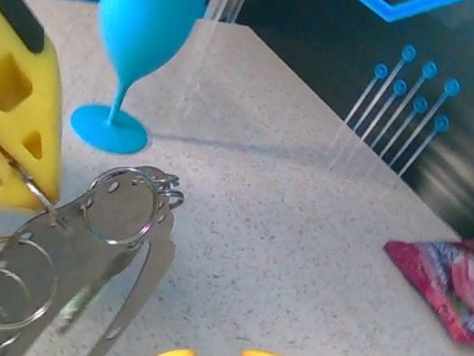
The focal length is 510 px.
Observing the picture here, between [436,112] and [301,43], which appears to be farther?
[301,43]

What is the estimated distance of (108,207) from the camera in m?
0.137

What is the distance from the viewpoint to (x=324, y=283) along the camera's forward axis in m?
0.438

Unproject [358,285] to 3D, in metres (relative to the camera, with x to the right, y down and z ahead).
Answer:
(0.107, 0.096, 0.456)

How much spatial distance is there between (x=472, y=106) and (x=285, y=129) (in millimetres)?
213

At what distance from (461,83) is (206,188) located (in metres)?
0.336

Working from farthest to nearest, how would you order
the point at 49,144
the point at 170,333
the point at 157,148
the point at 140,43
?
the point at 157,148
the point at 140,43
the point at 170,333
the point at 49,144

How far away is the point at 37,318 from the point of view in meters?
0.129

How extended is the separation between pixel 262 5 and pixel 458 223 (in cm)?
46.5

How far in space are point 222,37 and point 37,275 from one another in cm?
69.3

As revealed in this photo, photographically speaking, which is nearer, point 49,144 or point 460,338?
point 49,144

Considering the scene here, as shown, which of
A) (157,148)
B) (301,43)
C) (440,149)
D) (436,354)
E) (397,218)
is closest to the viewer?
(436,354)

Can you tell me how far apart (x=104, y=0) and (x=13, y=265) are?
1.018 ft

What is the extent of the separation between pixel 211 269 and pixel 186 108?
0.231 meters

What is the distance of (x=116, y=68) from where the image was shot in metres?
0.428

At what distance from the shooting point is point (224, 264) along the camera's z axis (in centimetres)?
40.5

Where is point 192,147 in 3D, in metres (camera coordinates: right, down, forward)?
(-0.046, -0.031, 0.516)

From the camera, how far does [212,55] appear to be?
28.02 inches

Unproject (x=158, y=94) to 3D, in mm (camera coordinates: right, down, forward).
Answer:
(-88, -92, 565)

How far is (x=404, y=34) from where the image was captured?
2.131 feet

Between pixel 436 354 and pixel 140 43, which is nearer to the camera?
pixel 140 43

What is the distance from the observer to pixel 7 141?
0.373 ft

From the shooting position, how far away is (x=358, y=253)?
0.494 m
